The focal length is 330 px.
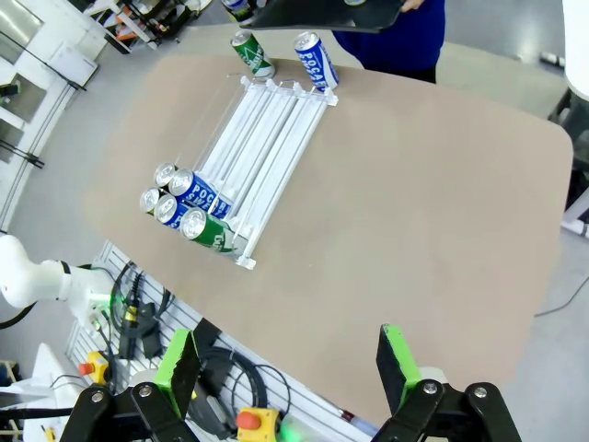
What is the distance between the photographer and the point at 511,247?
44.7 centimetres

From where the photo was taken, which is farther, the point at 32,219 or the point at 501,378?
the point at 32,219

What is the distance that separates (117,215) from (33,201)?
3.282 metres

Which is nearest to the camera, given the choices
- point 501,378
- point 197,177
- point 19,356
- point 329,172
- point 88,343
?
point 501,378

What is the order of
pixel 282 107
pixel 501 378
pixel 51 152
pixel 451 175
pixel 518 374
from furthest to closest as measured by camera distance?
pixel 51 152 → pixel 518 374 → pixel 282 107 → pixel 451 175 → pixel 501 378

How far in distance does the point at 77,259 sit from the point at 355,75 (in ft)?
8.223

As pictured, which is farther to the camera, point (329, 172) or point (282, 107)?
point (282, 107)

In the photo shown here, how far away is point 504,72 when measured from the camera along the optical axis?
1395 millimetres

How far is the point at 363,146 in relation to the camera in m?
0.589

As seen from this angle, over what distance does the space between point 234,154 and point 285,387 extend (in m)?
0.509

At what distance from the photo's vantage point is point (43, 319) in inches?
90.50

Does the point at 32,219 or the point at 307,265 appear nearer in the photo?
the point at 307,265

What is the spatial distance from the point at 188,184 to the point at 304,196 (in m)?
0.207

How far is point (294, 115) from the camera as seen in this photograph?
26.09 inches

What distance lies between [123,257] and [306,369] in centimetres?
72.9

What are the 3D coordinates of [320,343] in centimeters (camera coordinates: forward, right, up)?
(52.1, 4.1, -18.3)

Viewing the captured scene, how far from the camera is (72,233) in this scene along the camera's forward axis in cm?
238.4

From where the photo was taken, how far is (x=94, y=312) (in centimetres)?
85.6

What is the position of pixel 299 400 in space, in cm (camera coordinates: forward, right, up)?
(64.5, 0.8, -35.6)

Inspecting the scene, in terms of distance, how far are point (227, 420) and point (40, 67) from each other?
428.3 cm

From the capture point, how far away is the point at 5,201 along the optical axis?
9.995 feet

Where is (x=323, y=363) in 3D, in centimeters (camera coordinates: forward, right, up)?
(51.0, 4.5, -21.3)

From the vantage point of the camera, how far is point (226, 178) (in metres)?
0.686
